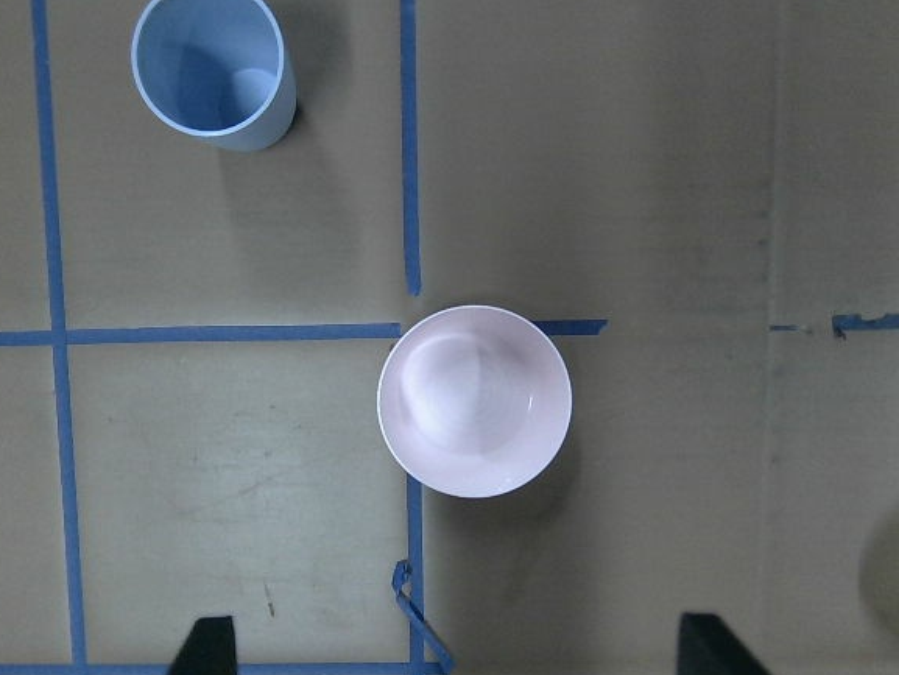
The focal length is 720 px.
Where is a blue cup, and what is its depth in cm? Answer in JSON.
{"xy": [211, 67], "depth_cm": 44.5}
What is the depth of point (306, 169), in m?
0.471
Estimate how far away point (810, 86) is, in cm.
45.9
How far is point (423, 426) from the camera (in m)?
0.483
